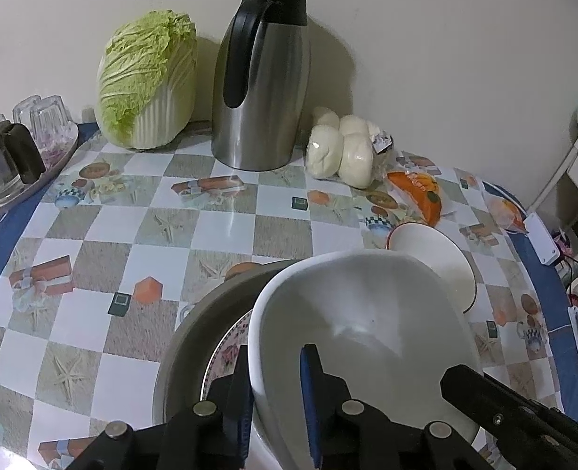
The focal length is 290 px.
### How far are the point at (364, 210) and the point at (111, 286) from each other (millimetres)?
325 millimetres.

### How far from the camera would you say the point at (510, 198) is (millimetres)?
535 millimetres.

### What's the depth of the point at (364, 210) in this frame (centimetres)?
38.9 centimetres.

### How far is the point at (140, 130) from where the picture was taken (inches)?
13.6 inches.

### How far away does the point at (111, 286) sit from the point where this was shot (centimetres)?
24.5 centimetres.

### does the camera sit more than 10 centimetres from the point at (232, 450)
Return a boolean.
False

